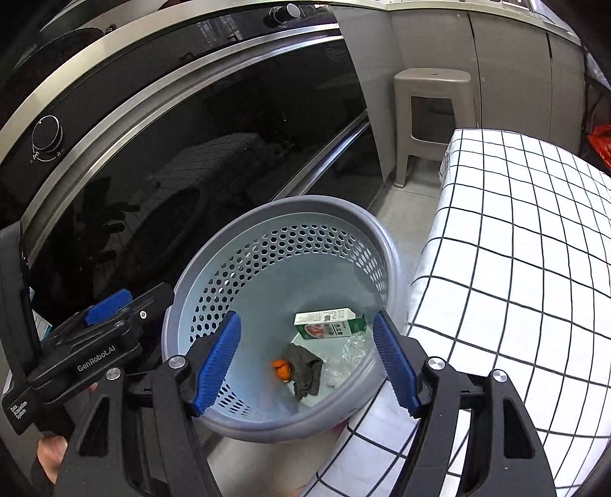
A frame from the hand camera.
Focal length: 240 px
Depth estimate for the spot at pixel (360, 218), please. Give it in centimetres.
approximately 21.7 cm

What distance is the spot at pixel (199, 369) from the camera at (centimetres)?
approximately 7.2 cm

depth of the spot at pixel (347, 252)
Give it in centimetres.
approximately 28.7 cm

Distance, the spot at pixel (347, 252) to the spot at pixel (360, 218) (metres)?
approximately 0.076 m

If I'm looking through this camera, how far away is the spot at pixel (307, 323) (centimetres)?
approximately 40.8 cm

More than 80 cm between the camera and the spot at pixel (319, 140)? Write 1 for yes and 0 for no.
0

